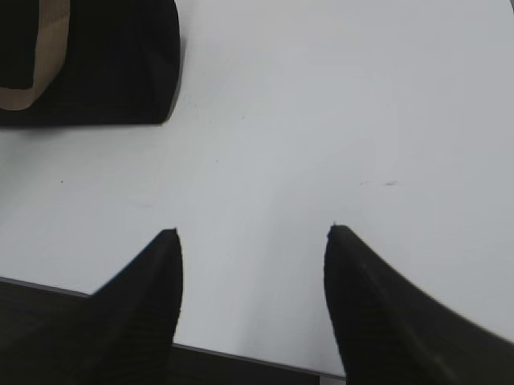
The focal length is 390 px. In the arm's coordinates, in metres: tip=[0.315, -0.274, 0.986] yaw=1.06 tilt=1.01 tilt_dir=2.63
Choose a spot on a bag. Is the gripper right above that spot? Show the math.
Bag: pixel (33, 24)
Going straight down, the gripper lands at: (252, 367)
Error right in the picture ≈ -0.192 m
Error up in the picture ≈ 0.269 m
Picture right, in the arm's axes = (cos(yaw), sin(yaw)) = (cos(1.06), sin(1.06)) = (0.489, 0.872)
Picture up, in the arm's axes = (-sin(yaw), cos(yaw)) = (-0.872, 0.489)
Move = error right * picture right + error up * picture up = -0.192 * (0.489, 0.872) + 0.269 * (-0.872, 0.489) = (-0.328, -0.036) m
Target = tip + move = (0.315, -0.274) + (-0.328, -0.036) = (-0.013, -0.310) m
Distance to move = sqrt((-0.328)^2 + (-0.036)^2) = 0.330 m
Lined up (within 0.02 m)? 0.330 >= 0.02, so no
